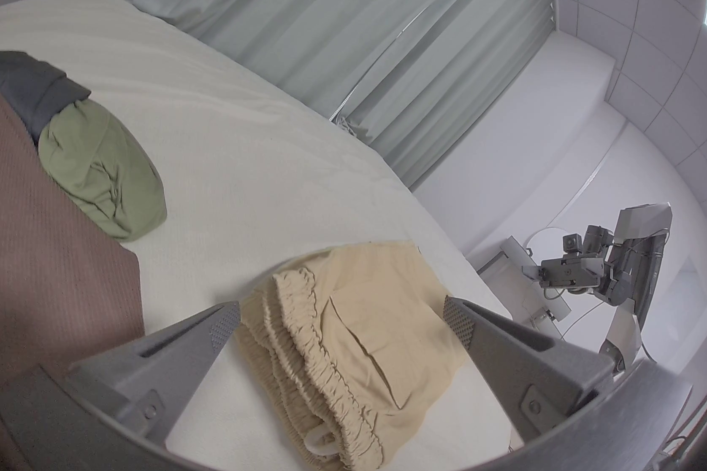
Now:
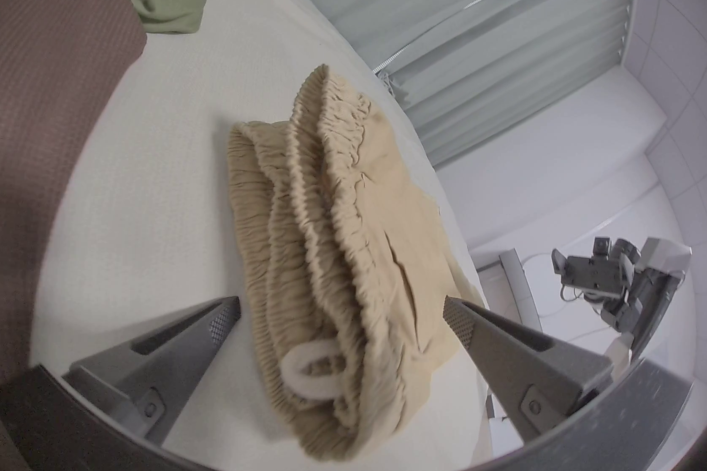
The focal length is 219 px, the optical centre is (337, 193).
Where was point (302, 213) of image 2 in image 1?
[290, 370]
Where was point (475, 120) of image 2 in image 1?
[437, 132]
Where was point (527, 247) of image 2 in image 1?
[524, 229]
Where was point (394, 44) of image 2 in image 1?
[342, 89]
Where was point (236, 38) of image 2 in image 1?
[198, 197]
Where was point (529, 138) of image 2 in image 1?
[492, 130]
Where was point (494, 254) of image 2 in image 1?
[495, 246]
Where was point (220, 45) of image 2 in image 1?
[189, 217]
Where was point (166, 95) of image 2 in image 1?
[173, 298]
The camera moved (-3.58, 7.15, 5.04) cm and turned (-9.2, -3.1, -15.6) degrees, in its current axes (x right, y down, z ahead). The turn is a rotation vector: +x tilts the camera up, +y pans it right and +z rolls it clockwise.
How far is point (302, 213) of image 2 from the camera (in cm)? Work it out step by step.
Match in image 1: (290, 370)
Lens distortion: too large to triangulate
Depth by eye ≈ 7.6 cm
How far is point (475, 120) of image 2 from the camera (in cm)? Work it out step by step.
Match in image 1: (437, 132)
Lens distortion: too large to triangulate
Depth by eye ≈ 161.6 cm
